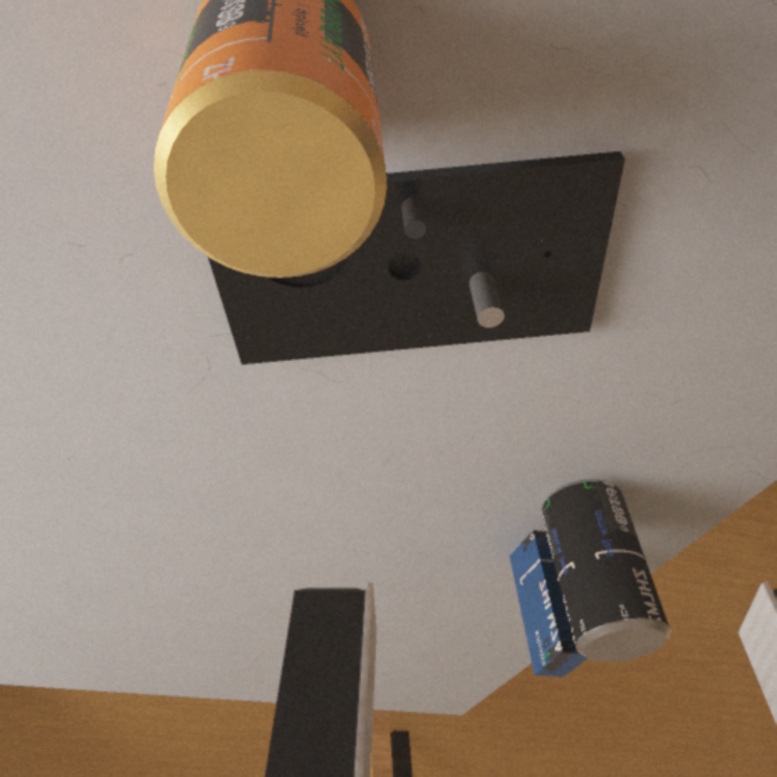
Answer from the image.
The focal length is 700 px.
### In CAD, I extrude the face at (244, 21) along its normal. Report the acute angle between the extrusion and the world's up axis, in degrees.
90 degrees

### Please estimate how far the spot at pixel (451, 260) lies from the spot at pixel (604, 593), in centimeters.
27 cm

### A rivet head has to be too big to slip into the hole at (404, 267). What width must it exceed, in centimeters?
2 cm

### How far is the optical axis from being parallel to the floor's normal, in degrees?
47 degrees

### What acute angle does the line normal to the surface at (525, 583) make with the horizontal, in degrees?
0 degrees

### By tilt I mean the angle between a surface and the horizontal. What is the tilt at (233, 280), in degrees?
0 degrees

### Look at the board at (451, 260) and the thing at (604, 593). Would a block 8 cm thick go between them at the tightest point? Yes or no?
yes

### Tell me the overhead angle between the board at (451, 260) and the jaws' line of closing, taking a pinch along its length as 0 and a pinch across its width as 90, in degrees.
1 degree

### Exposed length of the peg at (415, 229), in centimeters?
2 cm

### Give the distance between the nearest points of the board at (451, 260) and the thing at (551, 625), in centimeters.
24 cm

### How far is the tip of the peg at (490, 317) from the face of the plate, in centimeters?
3 cm

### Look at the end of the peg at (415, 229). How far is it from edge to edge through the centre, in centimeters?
1 cm

